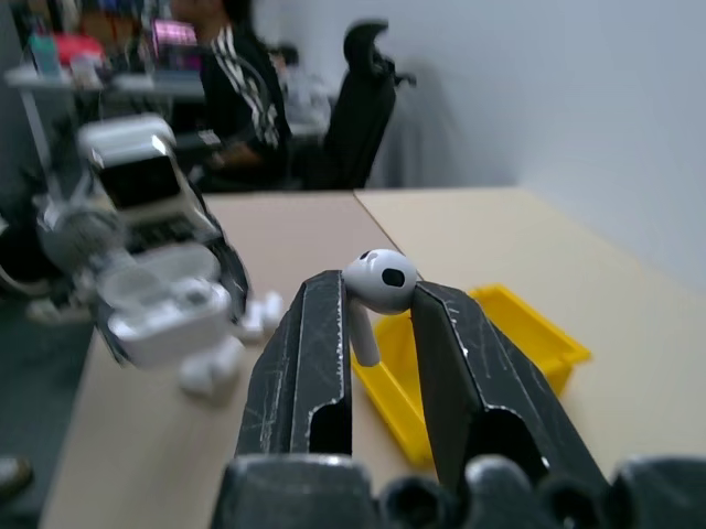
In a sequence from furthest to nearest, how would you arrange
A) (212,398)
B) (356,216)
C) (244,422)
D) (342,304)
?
(356,216) → (212,398) → (342,304) → (244,422)

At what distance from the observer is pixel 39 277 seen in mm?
336

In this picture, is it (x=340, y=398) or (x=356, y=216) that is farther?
(x=356, y=216)

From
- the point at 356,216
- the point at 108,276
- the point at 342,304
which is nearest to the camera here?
the point at 342,304

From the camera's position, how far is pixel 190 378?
14.97 inches

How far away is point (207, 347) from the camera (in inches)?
8.49

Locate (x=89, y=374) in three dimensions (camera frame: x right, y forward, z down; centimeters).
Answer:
(-22.8, 38.1, 9.8)

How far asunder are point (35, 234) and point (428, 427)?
1.117 feet

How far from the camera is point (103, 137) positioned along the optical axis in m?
0.22

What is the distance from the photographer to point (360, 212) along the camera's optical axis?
0.78m

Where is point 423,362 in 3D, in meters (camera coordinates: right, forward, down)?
(0.015, 0.089, 0.020)

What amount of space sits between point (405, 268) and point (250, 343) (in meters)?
0.36

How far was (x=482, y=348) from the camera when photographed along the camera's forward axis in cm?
6.7

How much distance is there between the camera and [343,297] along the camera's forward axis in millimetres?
81

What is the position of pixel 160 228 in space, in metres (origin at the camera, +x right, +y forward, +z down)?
(-0.109, 0.252, -0.020)

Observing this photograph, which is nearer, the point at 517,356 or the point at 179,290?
the point at 517,356

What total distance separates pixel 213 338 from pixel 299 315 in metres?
0.15

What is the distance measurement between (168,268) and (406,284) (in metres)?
0.15

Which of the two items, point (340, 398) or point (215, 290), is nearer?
point (340, 398)

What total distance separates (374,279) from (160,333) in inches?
5.52

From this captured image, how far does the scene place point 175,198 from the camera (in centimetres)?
25.3

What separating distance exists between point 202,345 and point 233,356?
0.19 meters

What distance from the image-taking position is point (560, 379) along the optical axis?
0.37 m
